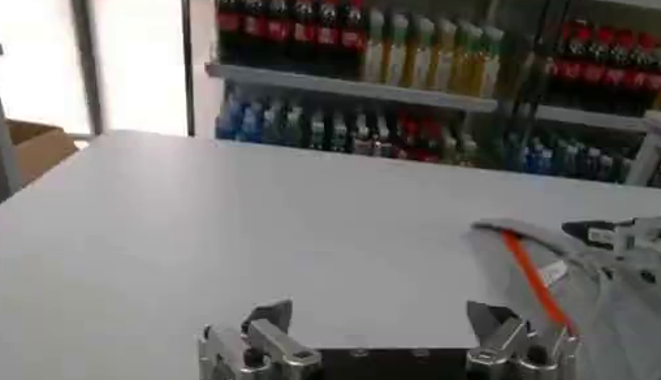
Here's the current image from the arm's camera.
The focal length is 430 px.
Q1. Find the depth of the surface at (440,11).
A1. Its depth is about 157.3 centimeters.

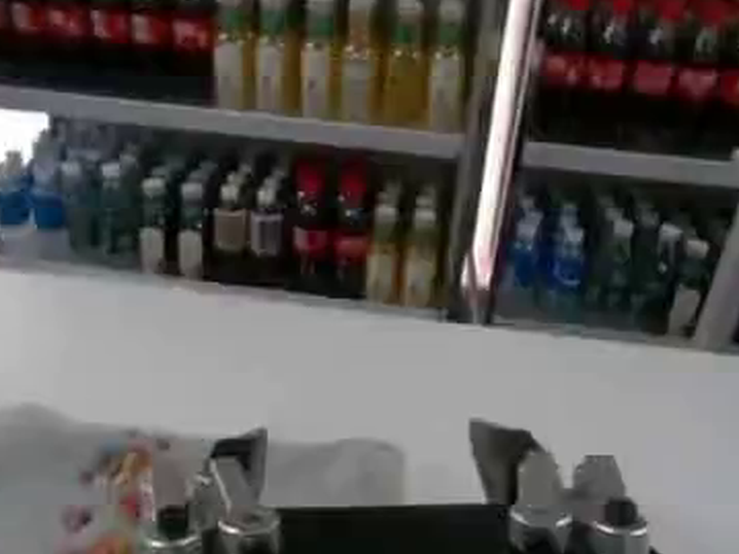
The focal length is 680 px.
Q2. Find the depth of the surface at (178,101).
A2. Its depth is about 117.3 centimeters.

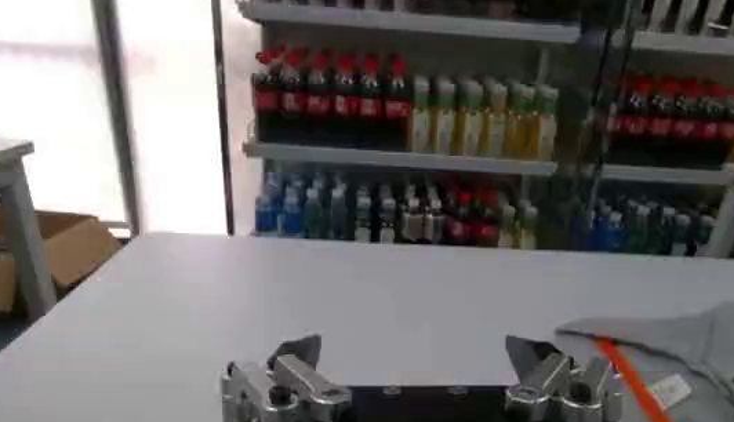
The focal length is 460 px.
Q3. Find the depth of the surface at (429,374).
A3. Its depth is about 34.4 centimeters.

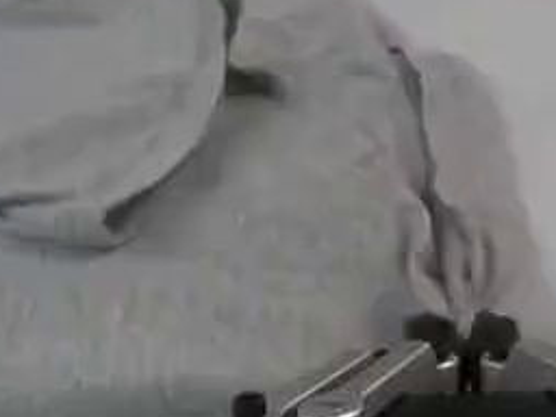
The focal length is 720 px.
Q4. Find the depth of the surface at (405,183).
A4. Its depth is about 28.2 centimeters.

